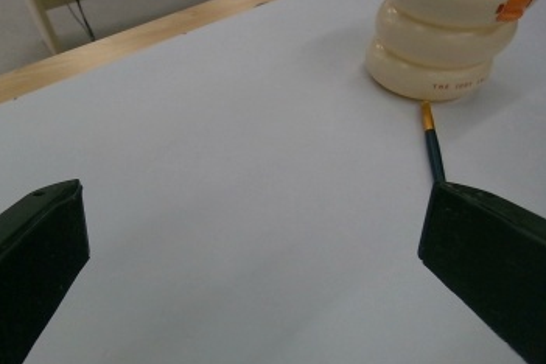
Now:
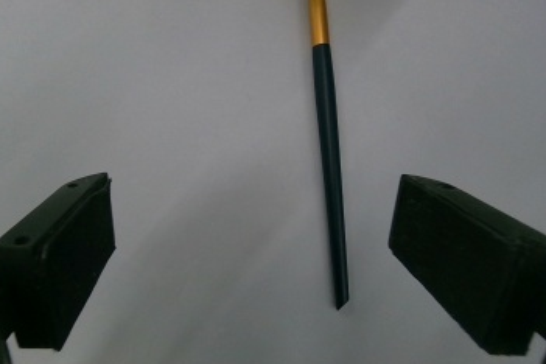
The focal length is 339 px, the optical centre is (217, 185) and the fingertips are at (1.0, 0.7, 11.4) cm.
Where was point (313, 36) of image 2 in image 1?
[424, 124]
